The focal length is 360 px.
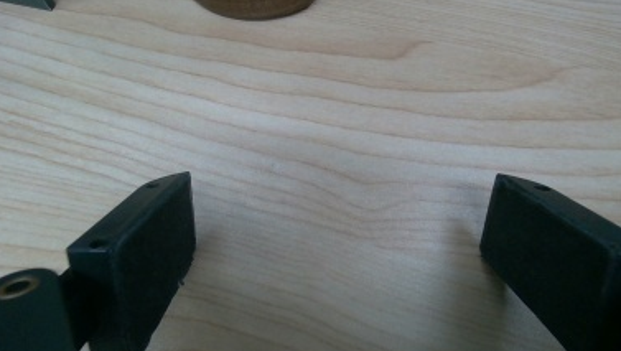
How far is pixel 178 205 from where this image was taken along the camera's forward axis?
0.079 m

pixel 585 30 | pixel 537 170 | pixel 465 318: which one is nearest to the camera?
pixel 465 318

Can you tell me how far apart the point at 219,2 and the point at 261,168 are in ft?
0.243

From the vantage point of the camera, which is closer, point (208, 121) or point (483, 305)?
point (483, 305)

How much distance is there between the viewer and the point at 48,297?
0.052 metres

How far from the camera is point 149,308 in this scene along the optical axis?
0.220ft

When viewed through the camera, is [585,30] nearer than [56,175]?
No

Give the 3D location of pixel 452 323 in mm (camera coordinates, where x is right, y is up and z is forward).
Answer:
(37, -38, 93)

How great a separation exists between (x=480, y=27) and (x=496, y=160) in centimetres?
6.2

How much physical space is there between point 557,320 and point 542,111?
0.083 meters

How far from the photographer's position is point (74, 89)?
0.128 meters

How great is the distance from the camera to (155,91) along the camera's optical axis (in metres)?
0.127

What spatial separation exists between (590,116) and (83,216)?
0.554 feet

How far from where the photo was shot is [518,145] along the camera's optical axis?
118 millimetres

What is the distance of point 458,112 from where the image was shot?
12.4cm

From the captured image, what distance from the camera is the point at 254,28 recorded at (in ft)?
0.467

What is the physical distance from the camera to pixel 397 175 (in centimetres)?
11.3

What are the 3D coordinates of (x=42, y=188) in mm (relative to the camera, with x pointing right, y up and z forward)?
(-84, -4, 110)

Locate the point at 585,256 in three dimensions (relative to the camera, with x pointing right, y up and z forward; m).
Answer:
(0.047, -0.014, 0.062)

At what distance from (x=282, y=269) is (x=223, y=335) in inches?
0.88

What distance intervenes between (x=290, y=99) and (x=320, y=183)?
34 mm

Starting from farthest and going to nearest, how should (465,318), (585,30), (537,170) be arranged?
1. (585,30)
2. (537,170)
3. (465,318)

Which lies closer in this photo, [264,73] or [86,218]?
[86,218]
